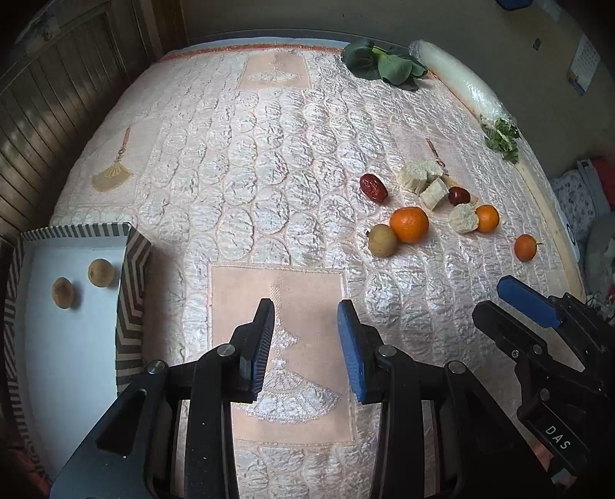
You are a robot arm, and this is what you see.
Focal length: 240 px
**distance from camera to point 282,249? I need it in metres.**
About 0.177 m

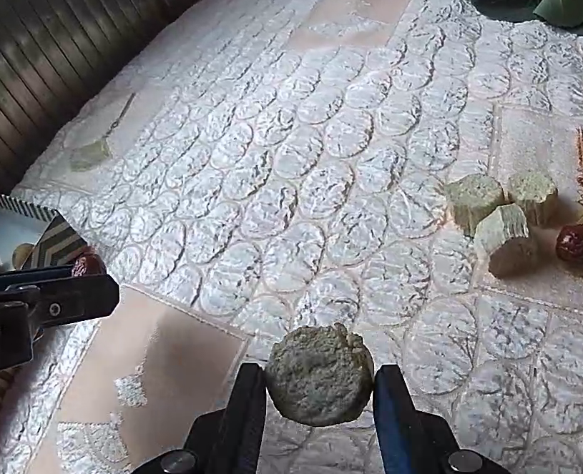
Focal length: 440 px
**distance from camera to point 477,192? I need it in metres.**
About 0.190 m

